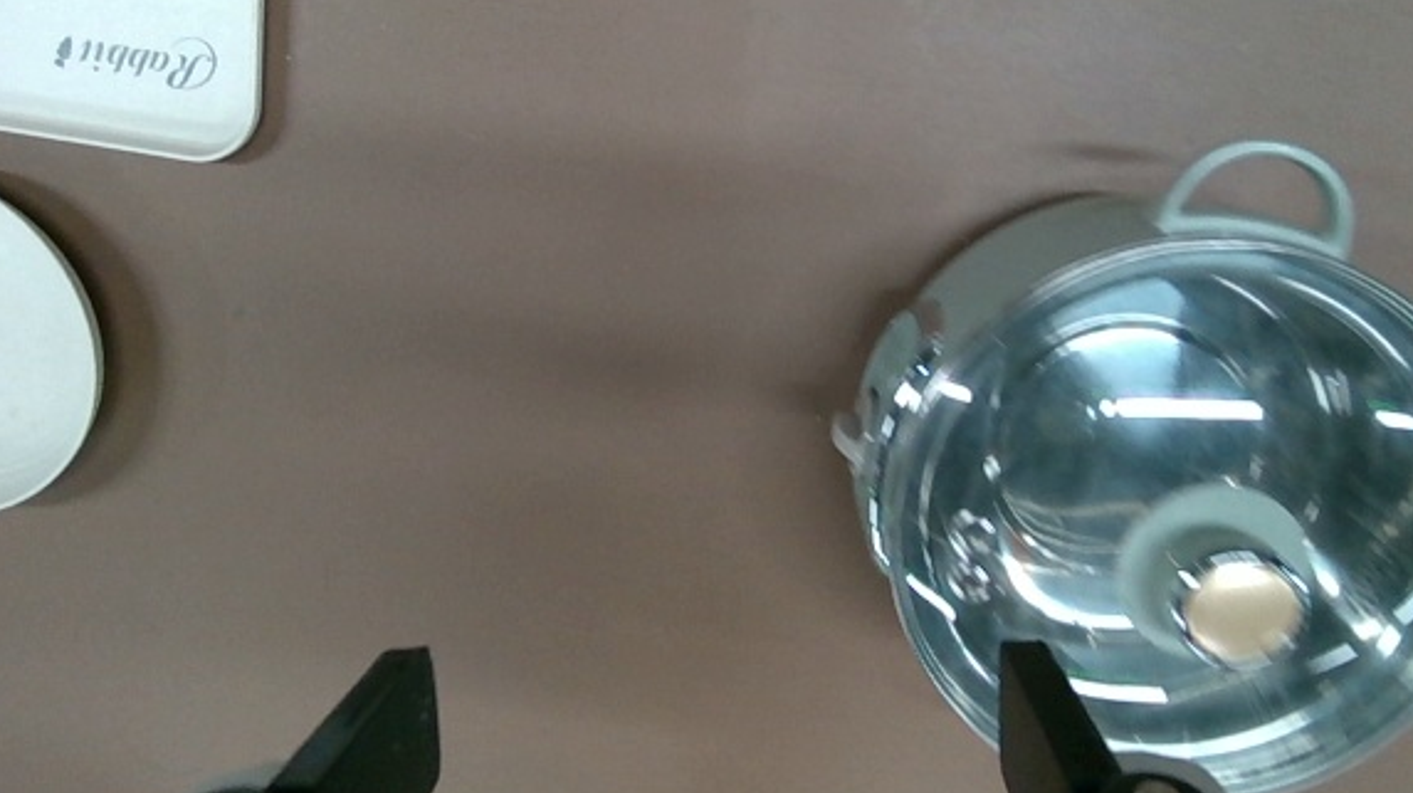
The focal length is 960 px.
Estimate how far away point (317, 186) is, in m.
0.505
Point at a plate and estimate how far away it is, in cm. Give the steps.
Pixel: (43, 334)
Endpoints: (43, 235), (43, 487)
Size in pixels = 487 - 235 = 252 px
True size ≈ 14.2 cm
Distance = focal length · true size / size in pixels = 960 · 14.2 / 252 = 54.1 cm
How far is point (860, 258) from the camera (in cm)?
49.3
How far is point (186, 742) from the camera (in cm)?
59.0
